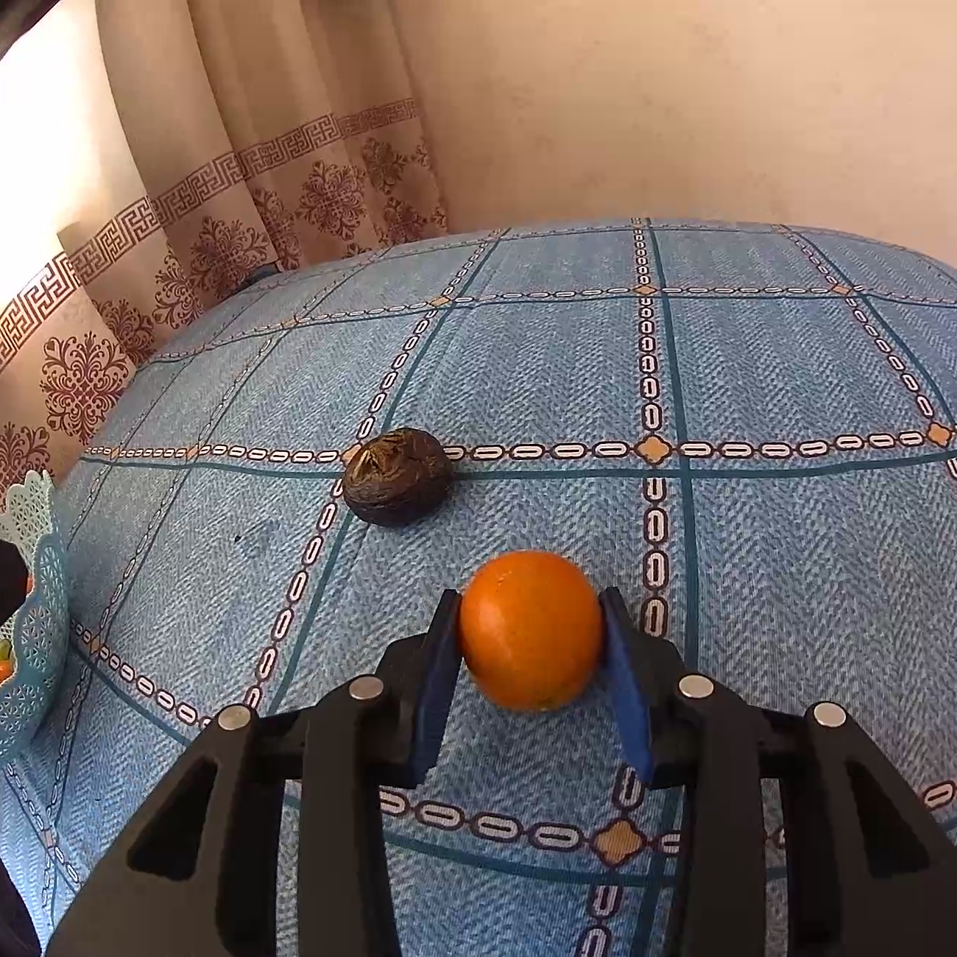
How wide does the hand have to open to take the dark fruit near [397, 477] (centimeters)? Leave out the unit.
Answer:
4.0
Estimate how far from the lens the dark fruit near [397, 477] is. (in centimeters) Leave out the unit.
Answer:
15.1
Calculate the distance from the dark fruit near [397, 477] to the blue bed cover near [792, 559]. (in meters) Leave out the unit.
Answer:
0.133
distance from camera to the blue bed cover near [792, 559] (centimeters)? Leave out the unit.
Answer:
12.4
